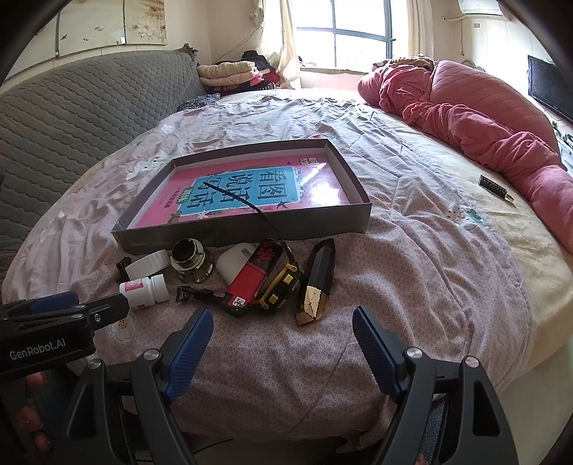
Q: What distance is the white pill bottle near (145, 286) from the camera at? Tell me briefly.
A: The white pill bottle near (145, 286) sits about 16.7 cm away.
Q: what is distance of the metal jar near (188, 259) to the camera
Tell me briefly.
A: 19.0 cm from the camera.
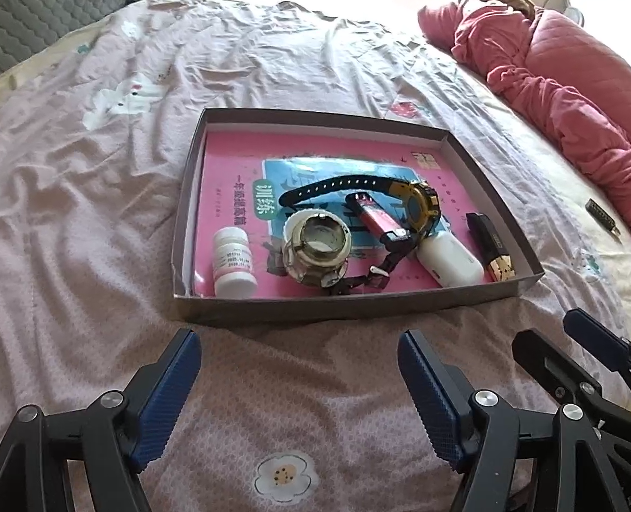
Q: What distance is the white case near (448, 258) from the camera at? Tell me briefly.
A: The white case near (448, 258) sits about 24.2 cm away.
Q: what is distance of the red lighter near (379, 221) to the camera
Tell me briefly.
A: 24.6 cm from the camera.
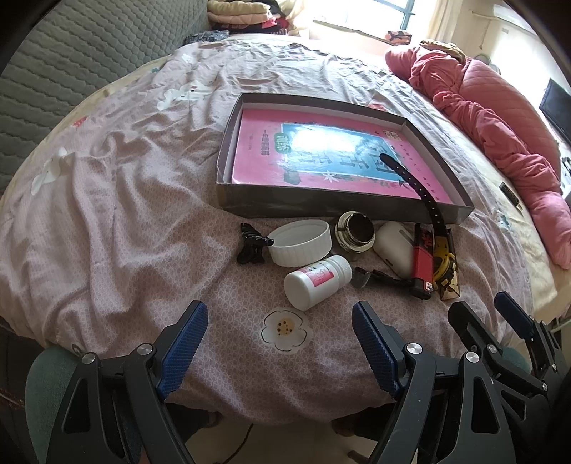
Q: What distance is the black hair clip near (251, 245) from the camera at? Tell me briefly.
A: The black hair clip near (251, 245) sits about 16.7 cm away.
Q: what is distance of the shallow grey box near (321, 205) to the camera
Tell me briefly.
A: 18.8 cm from the camera.
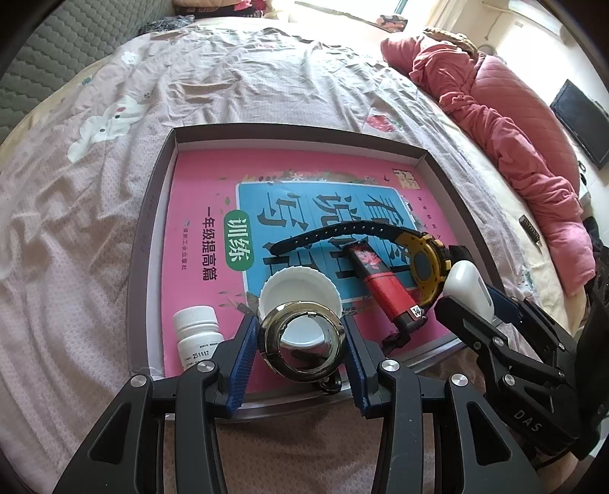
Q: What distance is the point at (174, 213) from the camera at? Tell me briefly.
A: The point at (174, 213) sits about 16.3 cm away.
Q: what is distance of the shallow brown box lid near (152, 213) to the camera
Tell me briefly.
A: 14.0 cm from the camera.
